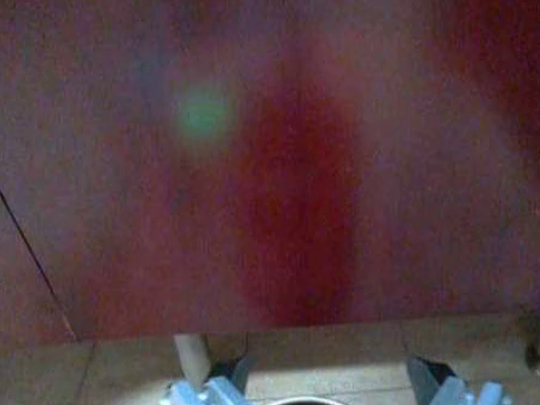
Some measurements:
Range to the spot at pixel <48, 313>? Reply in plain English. The estimated depth of the spot at pixel <48, 313> from the camera is 529mm.
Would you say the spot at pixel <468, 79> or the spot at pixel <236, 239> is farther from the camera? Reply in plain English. Seen from the camera, of the spot at pixel <468, 79> and the spot at pixel <236, 239> the further one is the spot at pixel <236, 239>.
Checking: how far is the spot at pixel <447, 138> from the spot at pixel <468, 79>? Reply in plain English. The distance from the spot at pixel <447, 138> to the spot at pixel <468, 79> is 48mm.
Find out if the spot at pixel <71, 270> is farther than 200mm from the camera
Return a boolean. true
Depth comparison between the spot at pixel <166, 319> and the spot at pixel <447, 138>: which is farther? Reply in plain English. Of the spot at pixel <166, 319> and the spot at pixel <447, 138>, the more remote from the camera is the spot at pixel <166, 319>.
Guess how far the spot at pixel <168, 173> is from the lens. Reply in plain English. From the viewpoint of this photo, the spot at pixel <168, 173> is 426mm away.
